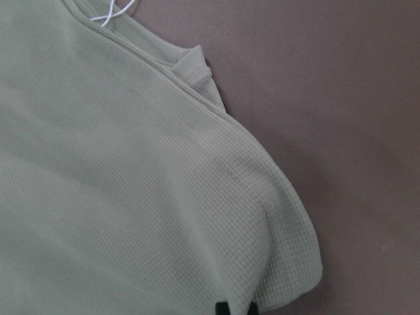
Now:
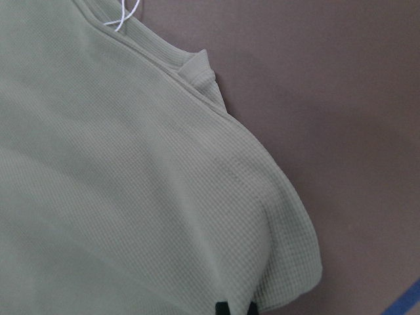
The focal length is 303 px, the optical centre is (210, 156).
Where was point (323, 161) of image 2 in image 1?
[367, 187]
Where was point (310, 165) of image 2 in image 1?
[351, 191]
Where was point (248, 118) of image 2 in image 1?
[279, 138]
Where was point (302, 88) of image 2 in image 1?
[340, 104]
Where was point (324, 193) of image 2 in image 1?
[368, 223]
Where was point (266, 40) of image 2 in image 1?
[297, 51]
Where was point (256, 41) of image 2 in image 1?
[287, 52]
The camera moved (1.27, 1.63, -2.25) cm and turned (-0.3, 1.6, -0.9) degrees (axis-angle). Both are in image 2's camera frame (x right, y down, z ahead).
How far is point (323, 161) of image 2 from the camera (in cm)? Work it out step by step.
Match in image 1: (367, 187)
Lens distortion: small
With the camera's turn undone = (367, 187) rotated by (0.3, -1.6, 0.9) degrees = (356, 187)
Shift in x = 356 - 323 = 33 px
Pixels from centre = 356 - 210 = 146 px
Depth = (focal length × move right - pixels from centre × move ahead) / shift = (303 × 1.27 - 146 × (-2.25)) / 33 = (384.81 - (-328.5)) / 33 = 713.31 / 33 = 21.6 cm
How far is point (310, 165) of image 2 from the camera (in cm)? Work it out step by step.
Match in image 1: (351, 191)
Lens distortion: small
With the camera's turn undone = (351, 191) rotated by (0.3, -1.6, 0.9) degrees = (340, 191)
Shift in x = 340 - 310 = 30 px
Pixels from centre = 340 - 210 = 130 px
Depth = (focal length × move right - pixels from centre × move ahead) / shift = (303 × 1.27 - 130 × (-2.25)) / 30 = (384.81 - (-292.5)) / 30 = 677.31 / 30 = 22.6 cm
